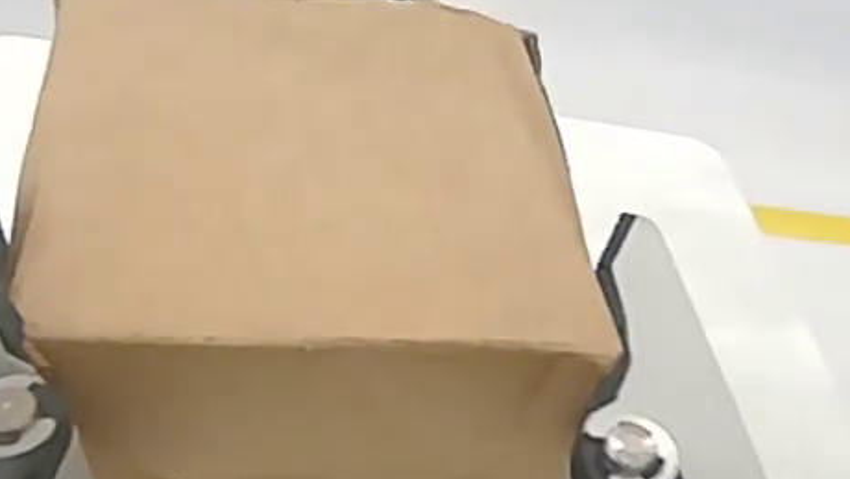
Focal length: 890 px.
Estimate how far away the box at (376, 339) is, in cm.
9.6
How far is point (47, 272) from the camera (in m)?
0.096
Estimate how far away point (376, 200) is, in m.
0.106
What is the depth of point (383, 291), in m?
0.097
